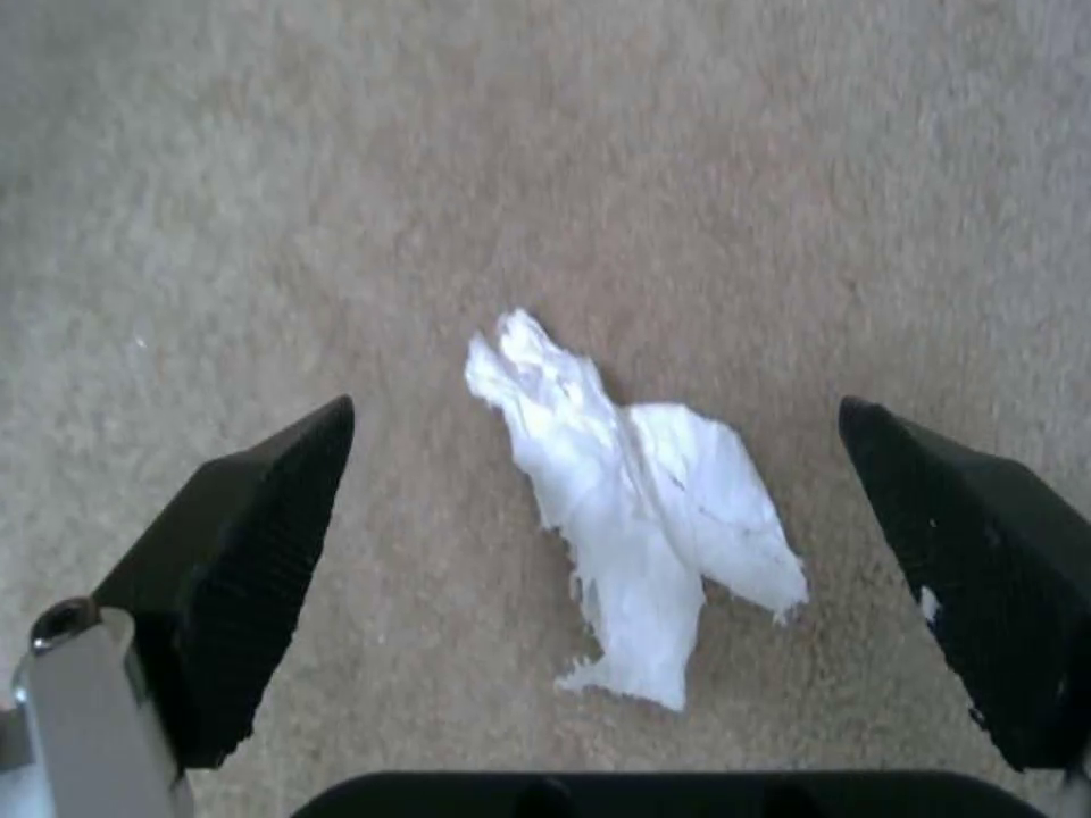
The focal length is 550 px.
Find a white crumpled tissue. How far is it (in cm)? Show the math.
Pixel: (632, 512)
Opposite edges: (543, 526), (752, 463)
Size in the image = sqrt((752 - 543)^2 + (526 - 463)^2) = 218 px
True size ≈ 6.4 cm
Distance = focal length * true size / size in the image = 550 * 6.4 / 218 = 16.1 cm
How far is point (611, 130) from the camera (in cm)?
19.0
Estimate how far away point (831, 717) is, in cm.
15.9
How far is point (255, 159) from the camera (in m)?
0.208
